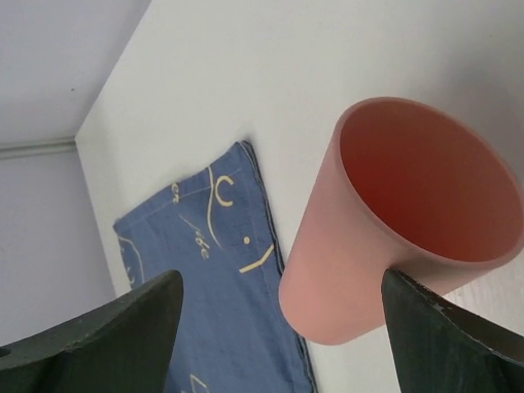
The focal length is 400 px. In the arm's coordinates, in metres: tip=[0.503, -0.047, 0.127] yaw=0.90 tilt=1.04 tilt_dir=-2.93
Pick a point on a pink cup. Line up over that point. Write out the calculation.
Pink cup: at (413, 195)
Spot straight below the gripper: (328, 262)
Error right in the picture ≈ -0.001 m
Error up in the picture ≈ 0.020 m
Picture right, in the arm's axes = (cos(yaw), sin(yaw)) = (cos(0.90), sin(0.90)) = (0.622, 0.783)
Picture up, in the arm's axes = (-sin(yaw), cos(yaw)) = (-0.783, 0.622)
Move = error right * picture right + error up * picture up = -0.001 * (0.622, 0.783) + 0.020 * (-0.783, 0.622) = (-0.016, 0.012) m
Goal = tip + move = (0.503, -0.047) + (-0.016, 0.012) = (0.487, -0.035) m
Distance to move = sqrt((-0.016)^2 + 0.012^2) = 0.02000 m
Lined up to begin with (within 0.02 m)? 0.02000 >= 0.02, so no
